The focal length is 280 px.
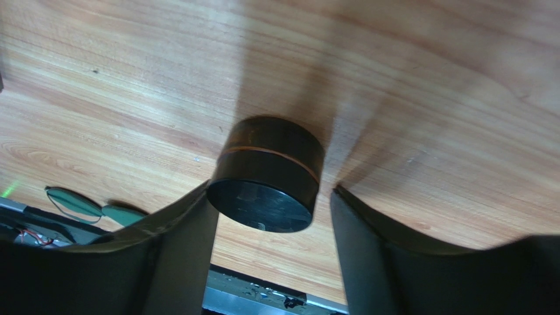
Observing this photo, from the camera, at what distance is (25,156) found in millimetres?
221

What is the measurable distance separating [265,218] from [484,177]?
0.093m

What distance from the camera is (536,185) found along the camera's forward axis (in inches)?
4.40

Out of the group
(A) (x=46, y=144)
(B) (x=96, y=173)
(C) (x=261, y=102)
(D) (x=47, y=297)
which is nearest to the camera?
(D) (x=47, y=297)

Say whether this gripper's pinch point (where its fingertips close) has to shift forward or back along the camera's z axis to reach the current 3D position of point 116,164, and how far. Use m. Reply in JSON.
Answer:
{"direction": "forward", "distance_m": 0.041}

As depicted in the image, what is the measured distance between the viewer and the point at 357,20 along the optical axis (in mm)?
77

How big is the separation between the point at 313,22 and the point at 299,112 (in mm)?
37

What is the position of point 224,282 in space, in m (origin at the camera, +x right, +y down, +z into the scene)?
(-0.081, 0.196, 0.438)

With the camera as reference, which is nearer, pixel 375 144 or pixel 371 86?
pixel 371 86

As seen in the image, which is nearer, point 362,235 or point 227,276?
point 362,235

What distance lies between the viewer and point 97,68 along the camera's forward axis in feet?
0.386

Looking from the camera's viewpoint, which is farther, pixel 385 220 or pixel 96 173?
pixel 96 173

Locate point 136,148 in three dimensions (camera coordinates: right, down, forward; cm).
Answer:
(-8.3, -0.5, 16.6)

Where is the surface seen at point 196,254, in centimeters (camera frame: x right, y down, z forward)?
(-2.9, 3.5, 10.2)

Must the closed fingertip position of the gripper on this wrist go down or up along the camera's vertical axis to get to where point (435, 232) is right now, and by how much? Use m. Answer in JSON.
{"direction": "down", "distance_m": 0.026}

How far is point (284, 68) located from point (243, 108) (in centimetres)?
2.8

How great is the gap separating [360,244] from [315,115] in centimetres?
5.0

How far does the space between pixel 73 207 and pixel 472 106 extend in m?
0.341

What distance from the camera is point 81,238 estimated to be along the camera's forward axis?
0.416 m

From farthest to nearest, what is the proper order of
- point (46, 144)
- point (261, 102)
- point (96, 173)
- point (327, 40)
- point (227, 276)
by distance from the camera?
1. point (227, 276)
2. point (96, 173)
3. point (46, 144)
4. point (261, 102)
5. point (327, 40)

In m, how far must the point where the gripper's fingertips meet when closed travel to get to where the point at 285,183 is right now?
0.045

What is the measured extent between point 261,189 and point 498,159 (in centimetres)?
9.0

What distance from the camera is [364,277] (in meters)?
0.086

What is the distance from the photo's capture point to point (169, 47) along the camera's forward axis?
0.326 feet

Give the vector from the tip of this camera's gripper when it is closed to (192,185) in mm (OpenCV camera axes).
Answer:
(-56, 2, 39)

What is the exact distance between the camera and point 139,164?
182mm

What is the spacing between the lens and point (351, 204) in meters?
0.111
